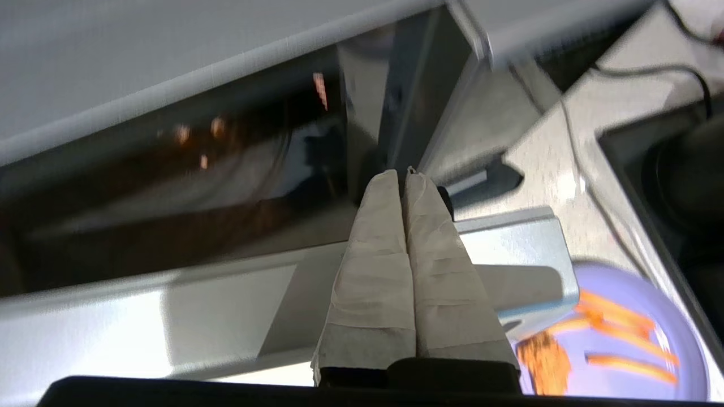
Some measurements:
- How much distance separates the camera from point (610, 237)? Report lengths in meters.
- 0.37 m
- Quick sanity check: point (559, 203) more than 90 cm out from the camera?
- no
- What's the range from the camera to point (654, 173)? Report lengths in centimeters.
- 38 cm
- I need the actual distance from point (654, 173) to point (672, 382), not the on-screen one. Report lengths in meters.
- 0.21 m
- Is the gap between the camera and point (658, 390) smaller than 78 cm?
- yes
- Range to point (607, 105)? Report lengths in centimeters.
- 40 cm
